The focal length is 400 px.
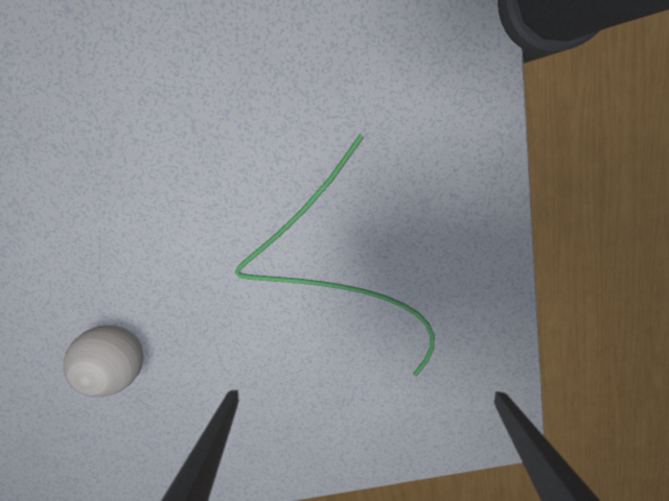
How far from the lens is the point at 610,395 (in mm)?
1248

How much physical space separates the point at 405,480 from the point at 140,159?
0.455 metres

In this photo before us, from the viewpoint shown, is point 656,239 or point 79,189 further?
point 656,239

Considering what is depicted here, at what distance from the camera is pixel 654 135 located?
3.305ft

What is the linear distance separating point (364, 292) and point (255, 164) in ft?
0.525

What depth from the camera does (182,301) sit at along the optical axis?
1.308 feet

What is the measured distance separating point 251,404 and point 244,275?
0.155 metres

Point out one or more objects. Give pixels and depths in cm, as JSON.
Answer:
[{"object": "ball", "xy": [102, 361], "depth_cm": 35.1}]

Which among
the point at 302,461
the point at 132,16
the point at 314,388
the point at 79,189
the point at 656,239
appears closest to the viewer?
the point at 132,16

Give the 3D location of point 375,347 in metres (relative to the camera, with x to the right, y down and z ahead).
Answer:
(0.043, 0.102, 0.417)

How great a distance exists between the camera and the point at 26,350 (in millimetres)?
414

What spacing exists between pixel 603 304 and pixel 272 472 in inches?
43.29

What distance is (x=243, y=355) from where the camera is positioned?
418 millimetres

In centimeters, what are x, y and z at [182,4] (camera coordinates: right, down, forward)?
(-12.2, -19.8, 31.9)

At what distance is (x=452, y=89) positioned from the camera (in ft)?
1.117

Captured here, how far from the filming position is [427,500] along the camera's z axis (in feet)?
4.508

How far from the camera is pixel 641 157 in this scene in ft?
3.359

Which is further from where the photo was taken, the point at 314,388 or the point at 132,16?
the point at 314,388
